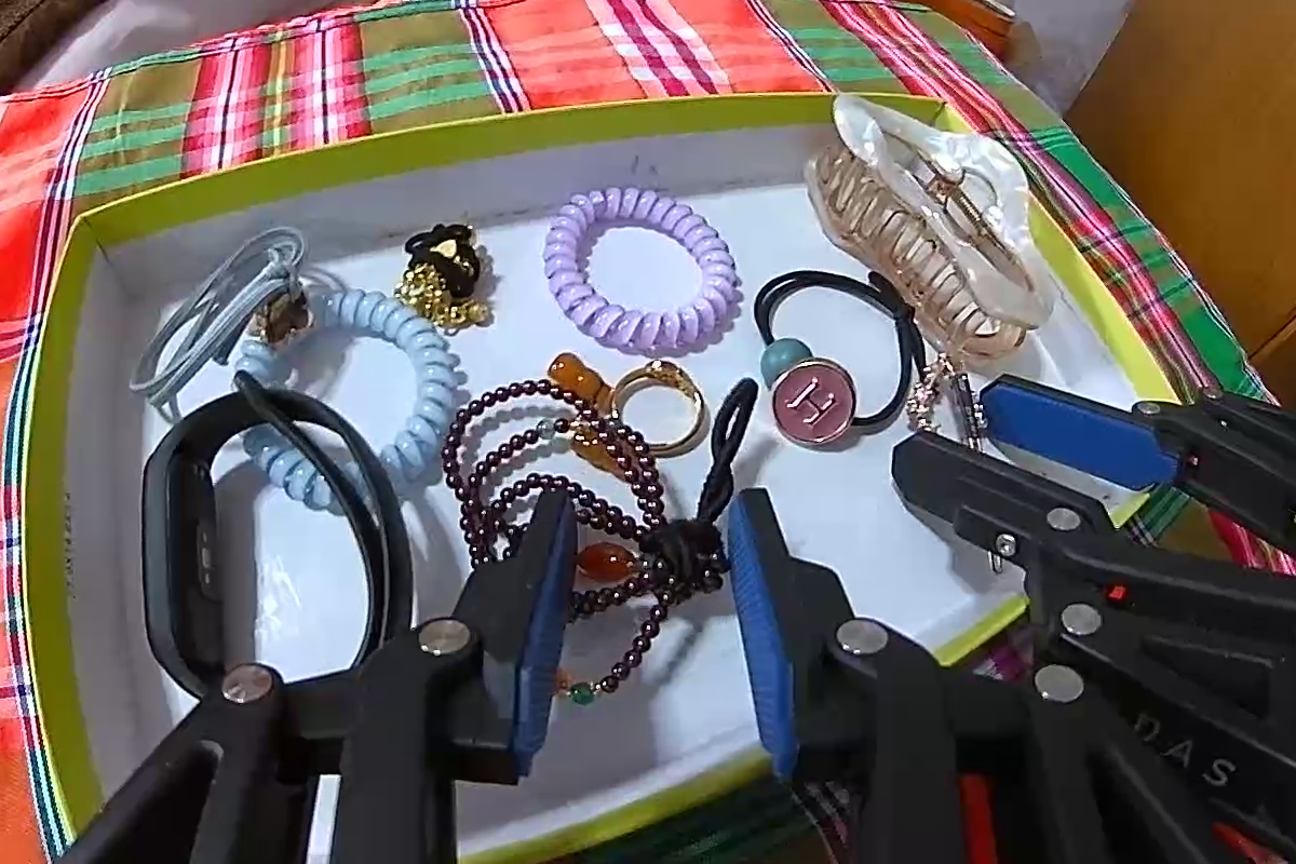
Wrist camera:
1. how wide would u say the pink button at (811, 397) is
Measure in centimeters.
2.0 cm
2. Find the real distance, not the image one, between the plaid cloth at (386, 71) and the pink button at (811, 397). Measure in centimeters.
17.8 cm
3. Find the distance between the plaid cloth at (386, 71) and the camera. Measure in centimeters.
20.7 cm
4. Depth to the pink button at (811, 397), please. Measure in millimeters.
152 mm
